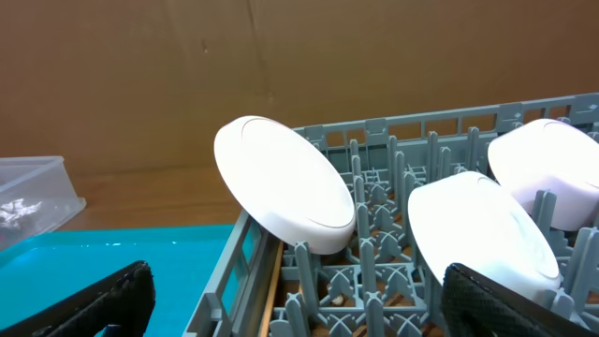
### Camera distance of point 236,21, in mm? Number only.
547

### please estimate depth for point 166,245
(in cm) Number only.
43.3

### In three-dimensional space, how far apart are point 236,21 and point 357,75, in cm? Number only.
24.1

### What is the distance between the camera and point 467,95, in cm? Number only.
55.1

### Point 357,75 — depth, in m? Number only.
0.562

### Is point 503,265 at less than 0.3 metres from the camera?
yes

